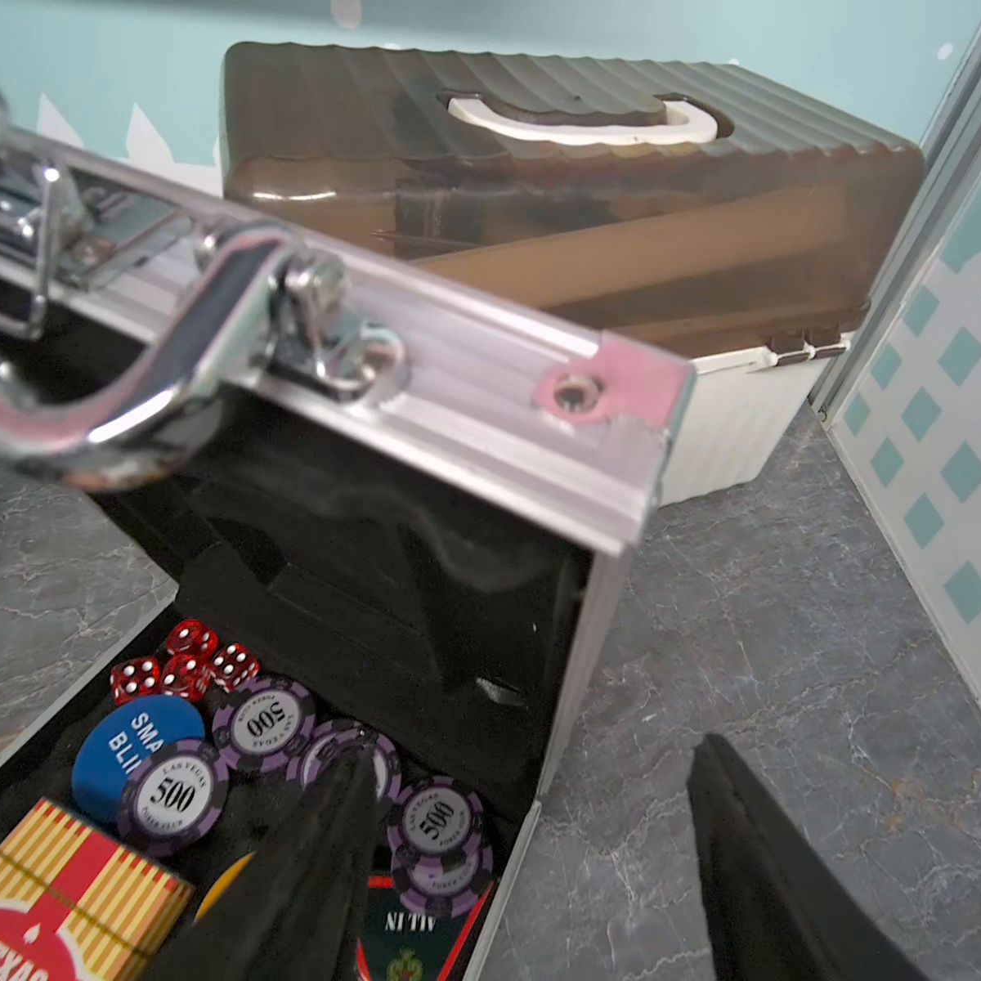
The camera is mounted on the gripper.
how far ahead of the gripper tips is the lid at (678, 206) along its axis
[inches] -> 7.7in.
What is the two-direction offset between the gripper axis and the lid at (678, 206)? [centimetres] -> 6.3cm to the right / 7.9cm up.
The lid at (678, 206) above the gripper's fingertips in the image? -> Yes.
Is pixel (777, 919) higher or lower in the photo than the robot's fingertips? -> Lower.
